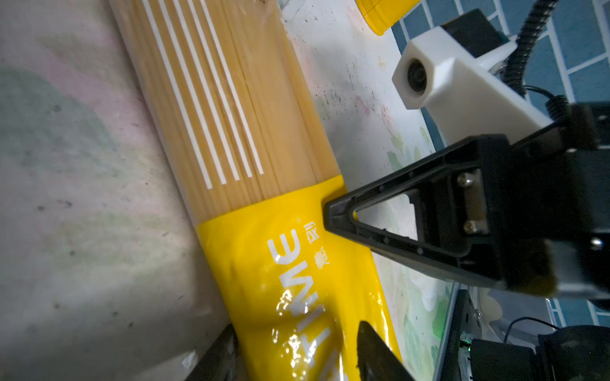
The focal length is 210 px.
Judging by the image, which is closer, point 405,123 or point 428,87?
point 428,87

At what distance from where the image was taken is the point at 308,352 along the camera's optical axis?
9.1 cm

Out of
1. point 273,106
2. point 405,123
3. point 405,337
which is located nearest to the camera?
point 273,106

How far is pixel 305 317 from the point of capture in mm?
95

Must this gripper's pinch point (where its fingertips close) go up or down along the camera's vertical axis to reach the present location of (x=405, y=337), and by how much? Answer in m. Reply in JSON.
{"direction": "down", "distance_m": 0.060}

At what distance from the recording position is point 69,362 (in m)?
0.066

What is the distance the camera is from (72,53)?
0.083m

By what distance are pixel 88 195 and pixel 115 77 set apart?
0.160 feet

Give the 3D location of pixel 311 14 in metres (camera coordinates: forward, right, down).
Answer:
(0.209, 0.014, -0.177)

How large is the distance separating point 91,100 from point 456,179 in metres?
0.165

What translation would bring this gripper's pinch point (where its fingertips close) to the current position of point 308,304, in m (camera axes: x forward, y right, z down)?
(0.003, 0.006, -0.010)

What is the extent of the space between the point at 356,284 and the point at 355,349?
0.029 metres

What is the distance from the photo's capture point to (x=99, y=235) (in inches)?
3.03

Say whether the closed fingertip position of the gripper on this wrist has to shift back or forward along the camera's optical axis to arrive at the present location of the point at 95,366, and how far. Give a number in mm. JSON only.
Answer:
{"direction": "back", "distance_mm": 25}

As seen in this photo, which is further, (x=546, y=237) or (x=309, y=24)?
(x=309, y=24)

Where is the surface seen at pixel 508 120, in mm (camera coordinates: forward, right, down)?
(109, 107, -42)

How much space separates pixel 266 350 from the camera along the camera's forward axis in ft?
0.280

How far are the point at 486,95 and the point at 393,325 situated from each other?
17.0 centimetres

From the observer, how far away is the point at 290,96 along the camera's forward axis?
12.5 cm

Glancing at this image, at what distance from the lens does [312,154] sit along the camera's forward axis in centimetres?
12.5

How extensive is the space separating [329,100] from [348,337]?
0.178 m

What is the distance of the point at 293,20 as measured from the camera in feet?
0.611

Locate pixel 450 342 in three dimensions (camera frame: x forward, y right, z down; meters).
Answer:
(0.249, 0.179, 0.146)

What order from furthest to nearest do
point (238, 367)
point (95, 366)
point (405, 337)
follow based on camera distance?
point (405, 337)
point (238, 367)
point (95, 366)

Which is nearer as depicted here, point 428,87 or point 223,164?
point 223,164

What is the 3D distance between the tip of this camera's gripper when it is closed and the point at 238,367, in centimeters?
2.9

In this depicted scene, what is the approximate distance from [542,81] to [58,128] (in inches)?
22.45
